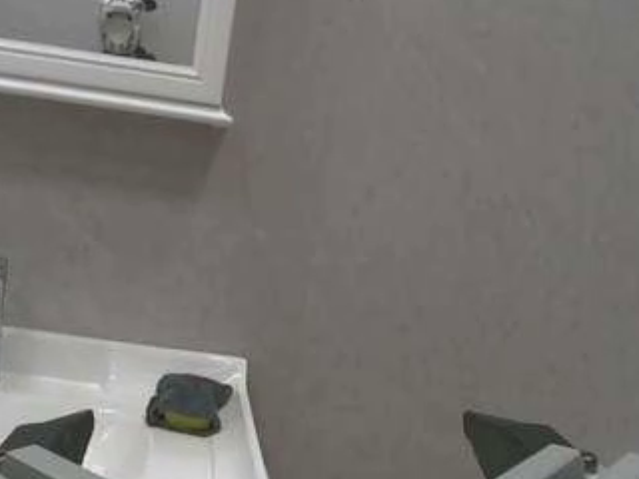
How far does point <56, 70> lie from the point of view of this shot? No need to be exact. approx. 1.01 meters
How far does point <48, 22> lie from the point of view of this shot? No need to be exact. approx. 1.03 meters
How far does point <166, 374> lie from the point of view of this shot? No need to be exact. approx. 1.11 meters
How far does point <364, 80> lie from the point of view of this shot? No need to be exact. approx. 1.15 meters
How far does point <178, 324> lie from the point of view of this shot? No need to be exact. approx. 1.16 meters
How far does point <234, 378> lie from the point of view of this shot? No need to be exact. approx. 1.14 meters
